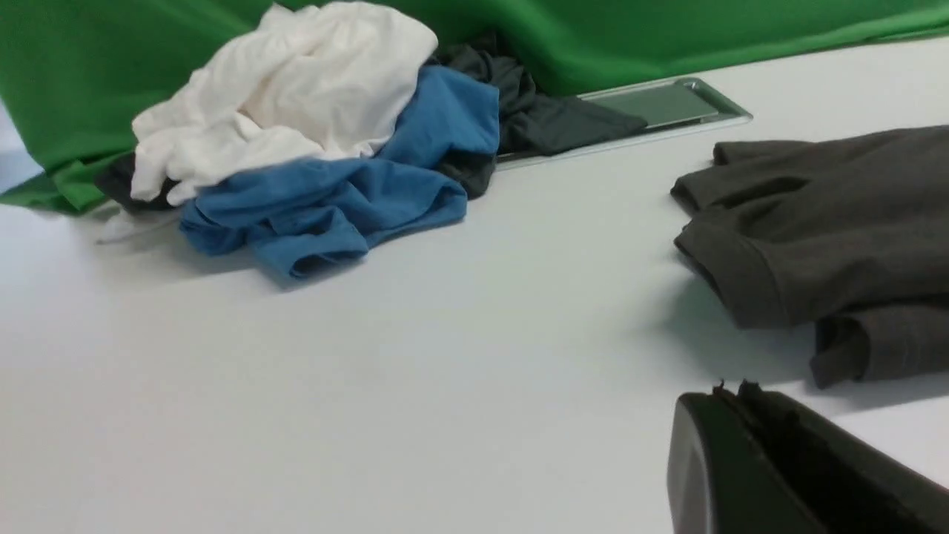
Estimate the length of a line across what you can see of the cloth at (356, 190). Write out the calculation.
Real size ≈ 20.9 cm
Endpoints: (252, 248), (498, 113)
Size in the image = √((498 - 252)² + (248 - 113)²) = 281 px
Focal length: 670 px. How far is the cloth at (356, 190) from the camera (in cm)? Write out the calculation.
Distance from the camera = focal length · real size / size in the image = 670 · 20.9 / 281 = 49.8 cm
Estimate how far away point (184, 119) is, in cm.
50.8
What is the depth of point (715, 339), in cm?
34.6
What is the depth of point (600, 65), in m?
0.642
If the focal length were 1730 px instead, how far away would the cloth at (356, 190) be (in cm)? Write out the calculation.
Distance from the camera = focal length · real size / size in the image = 1730 · 20.9 / 281 = 128.7 cm
